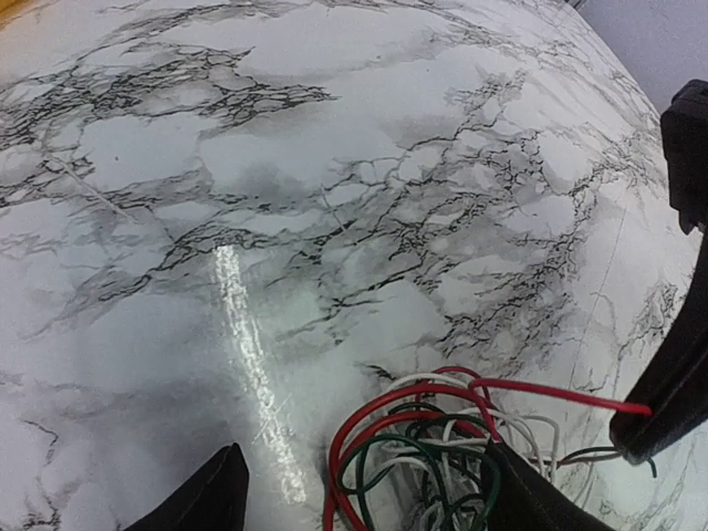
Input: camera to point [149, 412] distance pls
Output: I'd say 10.3 cm.
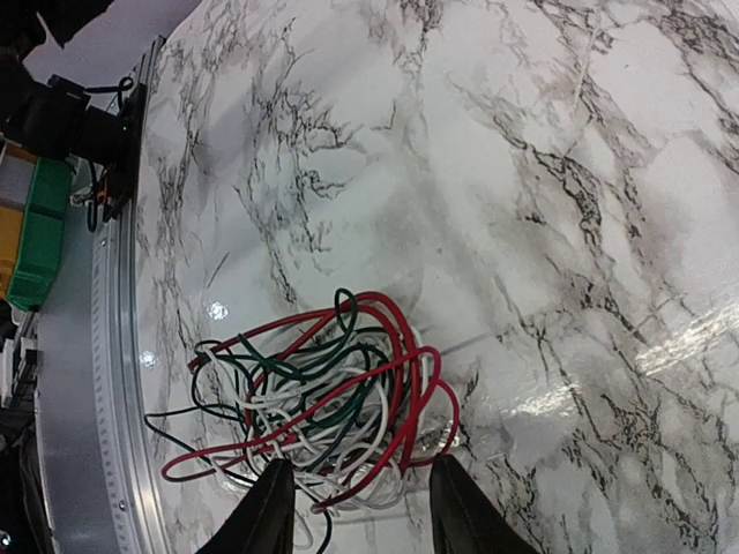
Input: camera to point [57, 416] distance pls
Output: I'd say 43.8 cm.
